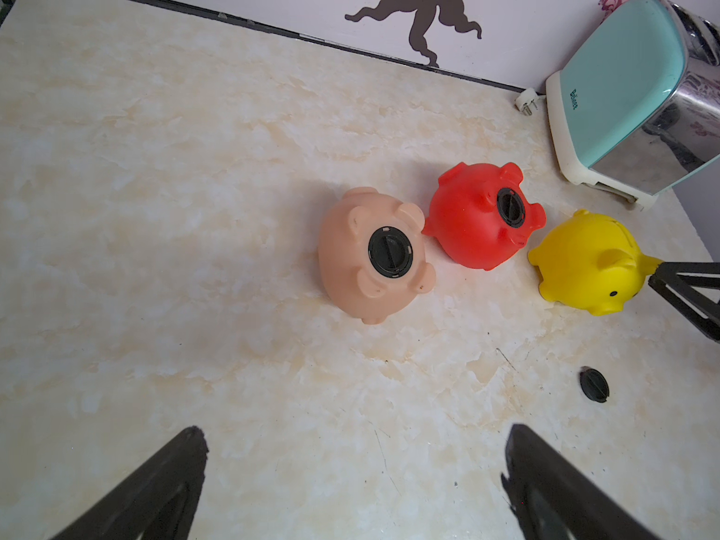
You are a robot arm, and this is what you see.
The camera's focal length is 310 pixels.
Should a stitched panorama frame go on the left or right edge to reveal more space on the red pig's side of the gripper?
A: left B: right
B
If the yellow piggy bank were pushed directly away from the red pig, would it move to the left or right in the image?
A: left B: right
B
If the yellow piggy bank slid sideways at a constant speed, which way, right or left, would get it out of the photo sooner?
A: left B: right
B
